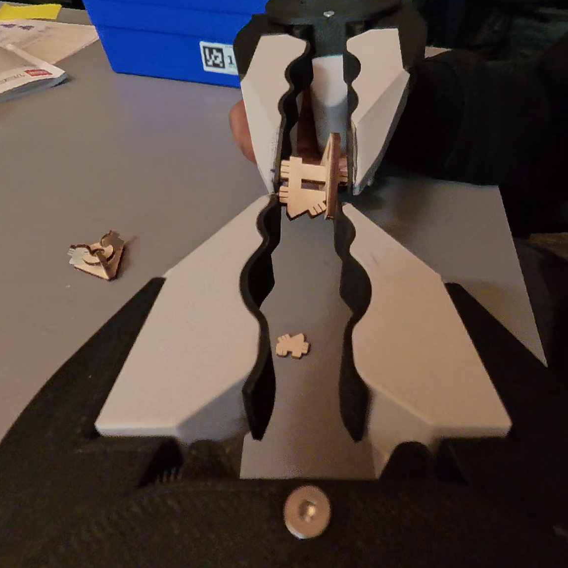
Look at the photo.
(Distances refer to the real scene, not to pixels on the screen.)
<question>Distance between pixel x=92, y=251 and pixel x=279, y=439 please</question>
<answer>15.9 cm</answer>
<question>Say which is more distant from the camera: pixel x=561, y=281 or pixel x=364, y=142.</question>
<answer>pixel x=561, y=281</answer>
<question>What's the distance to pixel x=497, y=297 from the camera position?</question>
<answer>23.8 cm</answer>
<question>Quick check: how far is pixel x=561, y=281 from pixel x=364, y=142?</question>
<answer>20.9 cm</answer>
